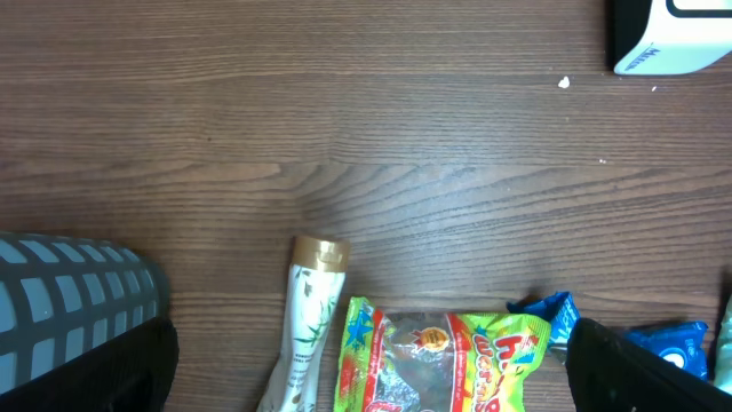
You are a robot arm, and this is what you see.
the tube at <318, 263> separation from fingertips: 21 cm.
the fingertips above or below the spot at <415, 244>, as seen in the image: Below.
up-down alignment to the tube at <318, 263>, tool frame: Down by 10 cm.
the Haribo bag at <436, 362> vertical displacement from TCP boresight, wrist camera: Down by 18 cm.
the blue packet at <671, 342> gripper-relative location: Right by 26 cm; down by 17 cm; forward by 17 cm.
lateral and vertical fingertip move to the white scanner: Right by 26 cm; up by 7 cm.
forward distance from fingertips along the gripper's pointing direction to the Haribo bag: 15 cm.
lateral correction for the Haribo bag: Right.
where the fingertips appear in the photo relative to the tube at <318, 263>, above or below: Below.
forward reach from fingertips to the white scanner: 27 cm.
